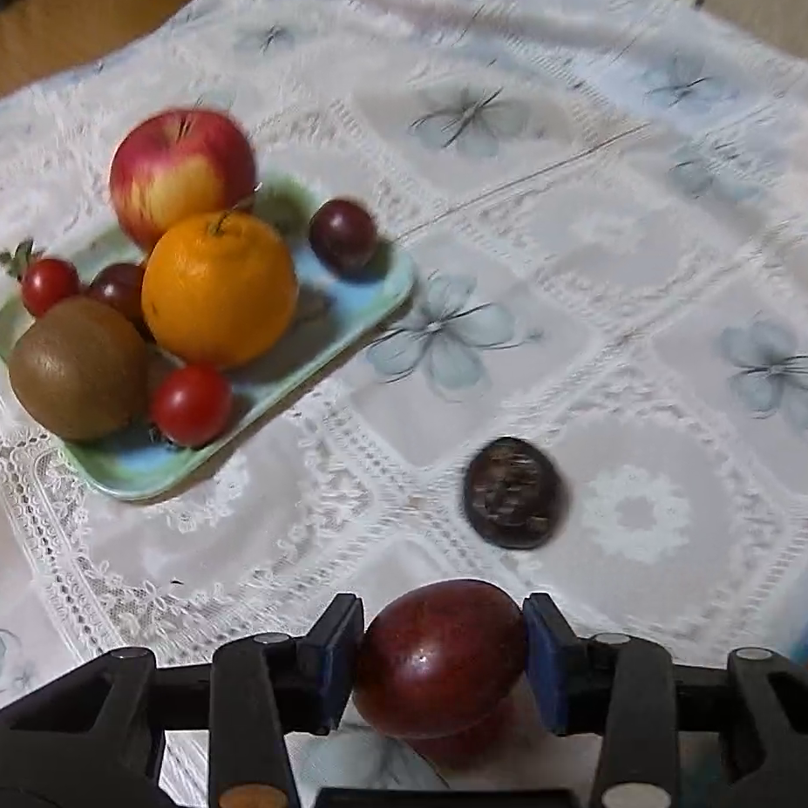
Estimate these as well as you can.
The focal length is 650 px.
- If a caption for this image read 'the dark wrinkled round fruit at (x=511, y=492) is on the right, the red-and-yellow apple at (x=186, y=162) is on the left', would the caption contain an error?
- No
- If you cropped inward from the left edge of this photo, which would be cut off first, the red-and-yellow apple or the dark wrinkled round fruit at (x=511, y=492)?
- The red-and-yellow apple
